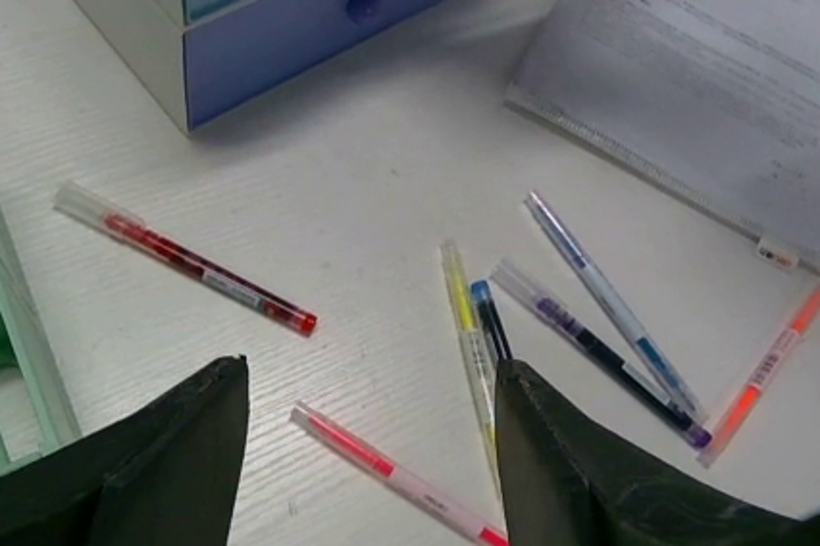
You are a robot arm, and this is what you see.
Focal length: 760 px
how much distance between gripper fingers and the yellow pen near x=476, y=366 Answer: I estimate 9.0 inches.
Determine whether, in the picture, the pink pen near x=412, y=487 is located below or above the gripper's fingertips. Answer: In the picture, the pink pen near x=412, y=487 is below the gripper's fingertips.
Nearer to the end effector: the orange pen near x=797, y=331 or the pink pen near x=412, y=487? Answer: It's the pink pen that's closer.
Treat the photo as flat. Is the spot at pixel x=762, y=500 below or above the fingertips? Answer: In the photo, the spot at pixel x=762, y=500 is below the fingertips.
